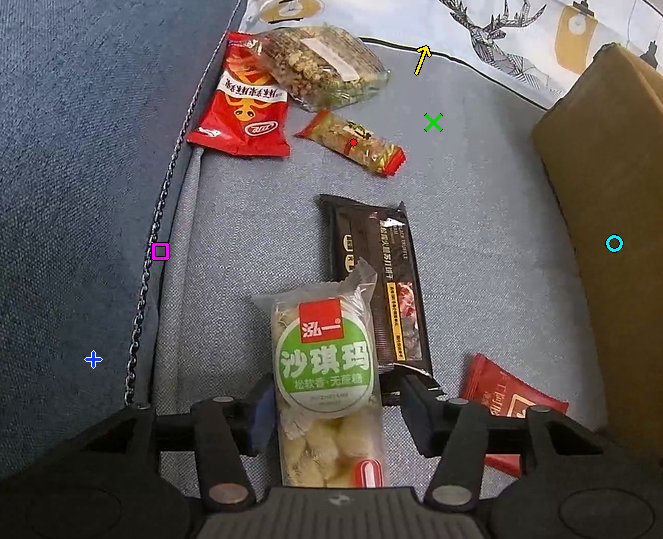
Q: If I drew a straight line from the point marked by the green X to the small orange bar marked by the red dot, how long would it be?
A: Roughly 0.084 m.
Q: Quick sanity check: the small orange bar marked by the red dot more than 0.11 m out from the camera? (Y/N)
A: Y.
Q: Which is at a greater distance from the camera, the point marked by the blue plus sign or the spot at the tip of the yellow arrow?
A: The spot at the tip of the yellow arrow.
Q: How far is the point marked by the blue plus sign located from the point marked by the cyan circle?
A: Roughly 0.299 m.
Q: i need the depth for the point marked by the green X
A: Roughly 0.272 m.
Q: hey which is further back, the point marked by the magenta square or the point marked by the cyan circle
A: The point marked by the cyan circle.
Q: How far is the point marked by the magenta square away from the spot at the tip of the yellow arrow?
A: Roughly 0.303 m.
